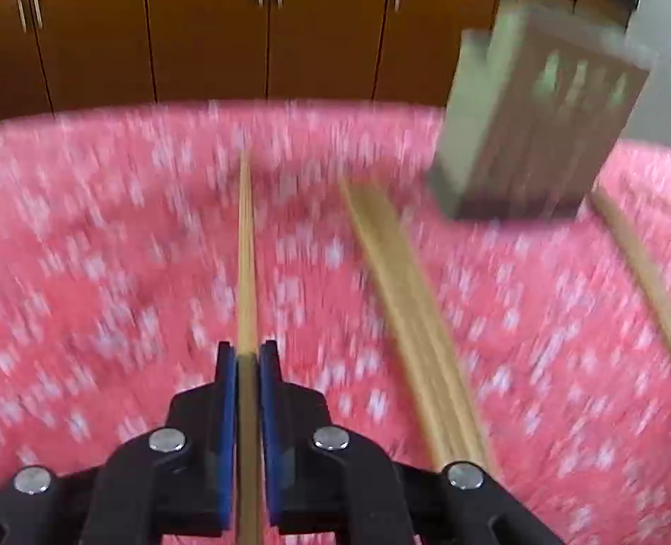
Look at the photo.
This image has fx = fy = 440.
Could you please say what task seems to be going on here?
The gripper seems to be picking up or moving a thin wooden stick.

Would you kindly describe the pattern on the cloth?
Small white floral-like marks on pinkish red

the depth at the spot at (84, 456)?
142 mm

Is the point @ (531, 121) farther from the camera than the spot at (392, 445), or is it the other way around?
the point @ (531, 121)

Range to the spot at (462, 129)?
255 mm

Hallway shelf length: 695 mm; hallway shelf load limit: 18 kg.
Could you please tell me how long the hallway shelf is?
The hallway shelf is 695 mm long.

The spot at (597, 297) is how far from the camera?
255 mm

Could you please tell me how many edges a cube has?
A cube has 12 edges.

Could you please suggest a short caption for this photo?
Gripper holding a thin stick over a table

